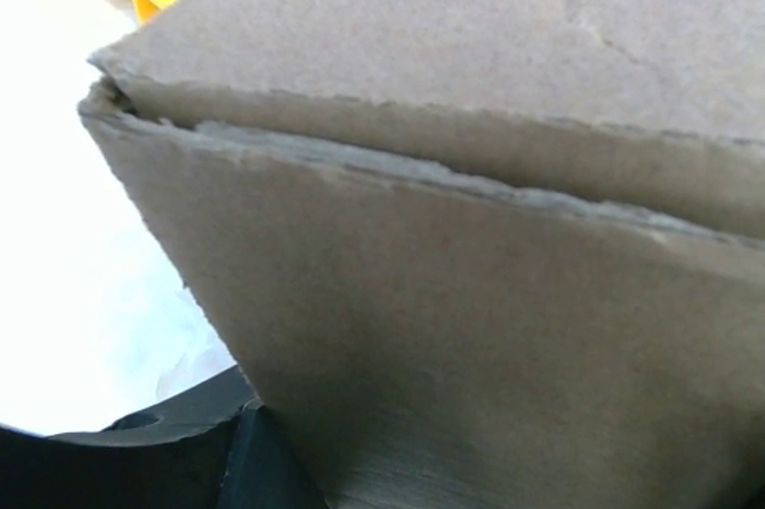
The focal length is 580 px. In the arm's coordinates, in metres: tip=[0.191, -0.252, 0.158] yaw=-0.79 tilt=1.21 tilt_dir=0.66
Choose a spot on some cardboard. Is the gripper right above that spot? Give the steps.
Cardboard: at (662, 49)
Going straight down, the gripper lands at: (465, 314)
Gap right in the picture ≈ -0.018 m, after correcting for the viewing angle (in raw pixels, the point is right of the landing spot)
Gap up in the picture ≈ 0.001 m
Picture right, in the arm's axes = (cos(yaw), sin(yaw)) = (cos(-0.79), sin(-0.79)) = (0.704, -0.710)
Picture up, in the arm's axes = (-sin(yaw), cos(yaw)) = (0.710, 0.704)
Move = gap right × picture right + gap up × picture up = -0.018 × (0.704, -0.710) + 0.001 × (0.710, 0.704) = (-0.012, 0.013) m
Target = tip + move = (0.191, -0.252) + (-0.012, 0.013) = (0.179, -0.239) m
Length of the move = √((-0.012)² + 0.013²) = 0.018 m
Lined up (within 0.02 m)? 0.018 < 0.02, so yes
